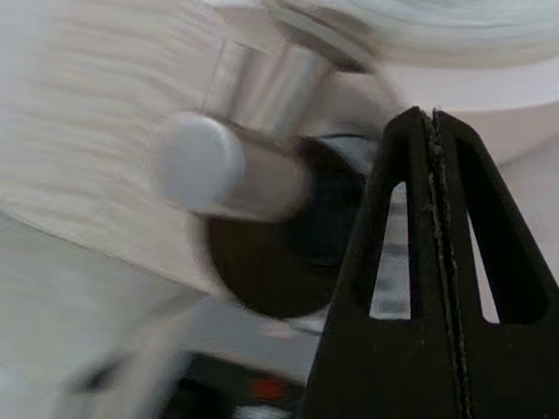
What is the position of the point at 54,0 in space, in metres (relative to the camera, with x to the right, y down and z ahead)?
(-0.162, -0.153, 0.468)

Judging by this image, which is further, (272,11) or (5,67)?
(5,67)

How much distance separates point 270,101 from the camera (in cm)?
18.3

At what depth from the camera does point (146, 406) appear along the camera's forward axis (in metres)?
1.03

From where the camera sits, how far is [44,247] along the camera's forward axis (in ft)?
4.63

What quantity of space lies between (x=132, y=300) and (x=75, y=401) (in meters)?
0.26

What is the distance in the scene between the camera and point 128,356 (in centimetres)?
103.5

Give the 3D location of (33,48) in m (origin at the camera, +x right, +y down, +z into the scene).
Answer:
(-0.176, -0.117, 0.471)

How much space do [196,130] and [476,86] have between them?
0.08 metres

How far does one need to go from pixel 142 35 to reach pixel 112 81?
0.04 meters

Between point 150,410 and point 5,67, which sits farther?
point 150,410

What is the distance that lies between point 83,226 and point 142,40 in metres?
0.14

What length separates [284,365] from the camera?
0.95 metres

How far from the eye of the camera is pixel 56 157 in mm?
464

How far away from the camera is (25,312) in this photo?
4.682ft

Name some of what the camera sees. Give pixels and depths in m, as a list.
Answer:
- tap [251, 148]: 0.170 m

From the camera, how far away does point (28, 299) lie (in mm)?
1426
